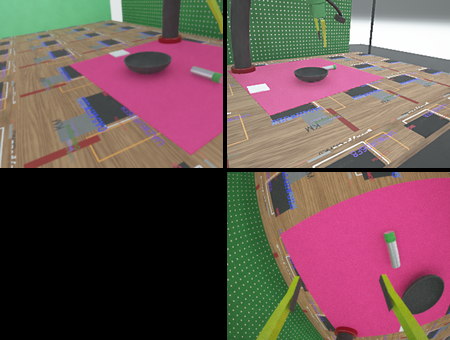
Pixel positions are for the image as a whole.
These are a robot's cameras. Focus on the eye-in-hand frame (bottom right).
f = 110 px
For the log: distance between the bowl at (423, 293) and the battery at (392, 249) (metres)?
About 0.172 m.
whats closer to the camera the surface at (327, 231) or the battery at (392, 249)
Going with the battery at (392, 249).
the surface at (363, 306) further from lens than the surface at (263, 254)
No
